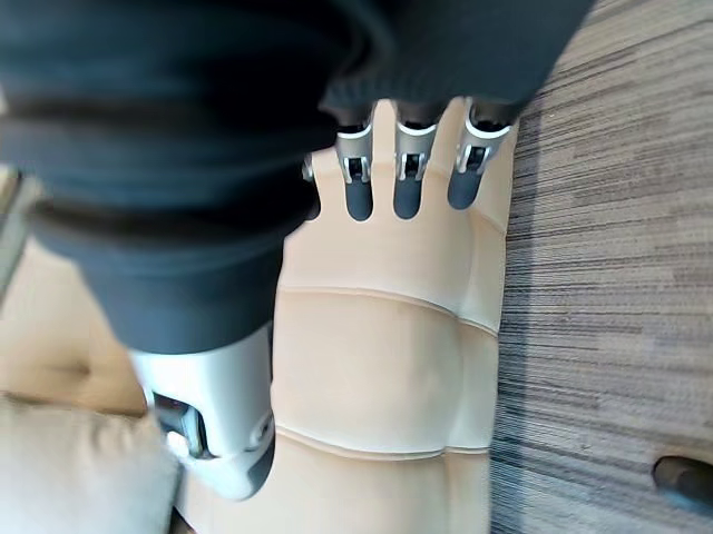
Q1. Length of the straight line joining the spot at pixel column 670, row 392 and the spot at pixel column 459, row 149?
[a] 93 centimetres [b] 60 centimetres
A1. b

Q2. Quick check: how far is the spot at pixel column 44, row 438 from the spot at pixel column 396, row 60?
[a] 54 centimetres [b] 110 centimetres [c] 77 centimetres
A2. c

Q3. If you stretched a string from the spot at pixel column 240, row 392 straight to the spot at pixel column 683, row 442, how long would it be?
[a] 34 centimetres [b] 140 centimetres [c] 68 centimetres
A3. c

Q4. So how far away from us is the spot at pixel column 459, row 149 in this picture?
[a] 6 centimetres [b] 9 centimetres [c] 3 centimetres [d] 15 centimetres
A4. d

